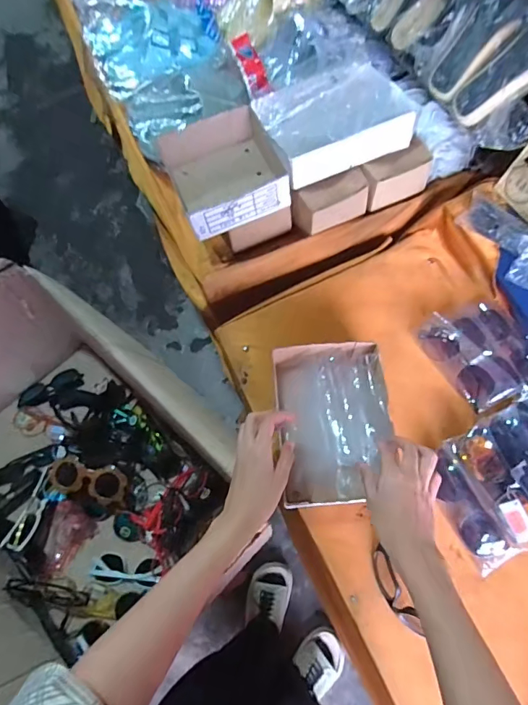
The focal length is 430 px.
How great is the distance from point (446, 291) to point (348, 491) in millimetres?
348

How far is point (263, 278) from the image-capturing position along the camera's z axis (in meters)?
0.737

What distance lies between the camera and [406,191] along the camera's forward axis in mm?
710

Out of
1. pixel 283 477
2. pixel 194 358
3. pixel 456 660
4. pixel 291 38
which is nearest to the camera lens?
pixel 456 660

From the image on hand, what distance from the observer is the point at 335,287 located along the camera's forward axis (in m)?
0.697

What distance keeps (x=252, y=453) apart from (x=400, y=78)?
727 mm

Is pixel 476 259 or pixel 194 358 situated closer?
pixel 476 259

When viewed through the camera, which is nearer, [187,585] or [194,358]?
[187,585]

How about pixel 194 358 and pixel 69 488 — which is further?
pixel 194 358

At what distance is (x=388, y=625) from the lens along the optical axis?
0.498m

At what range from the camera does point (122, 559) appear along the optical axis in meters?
0.697

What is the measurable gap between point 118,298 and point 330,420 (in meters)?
1.173

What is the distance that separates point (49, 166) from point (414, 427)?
188.8 cm

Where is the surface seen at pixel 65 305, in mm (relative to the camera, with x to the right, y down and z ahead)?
(-297, -71, 645)

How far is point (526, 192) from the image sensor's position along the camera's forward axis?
63.5 cm

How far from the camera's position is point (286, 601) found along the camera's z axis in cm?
108.9

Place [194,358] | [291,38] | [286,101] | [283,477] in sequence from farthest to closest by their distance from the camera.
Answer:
[194,358] → [291,38] → [286,101] → [283,477]

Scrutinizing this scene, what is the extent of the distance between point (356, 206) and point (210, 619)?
1.046 m

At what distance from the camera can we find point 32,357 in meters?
0.823

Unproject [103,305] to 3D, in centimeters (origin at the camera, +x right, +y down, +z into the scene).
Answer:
(-56.5, -16.4, 151.5)

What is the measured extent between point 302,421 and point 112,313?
1.114 metres

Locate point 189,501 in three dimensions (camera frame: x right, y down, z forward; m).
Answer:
(-0.117, 0.236, 0.683)

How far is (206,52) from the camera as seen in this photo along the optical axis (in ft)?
2.980
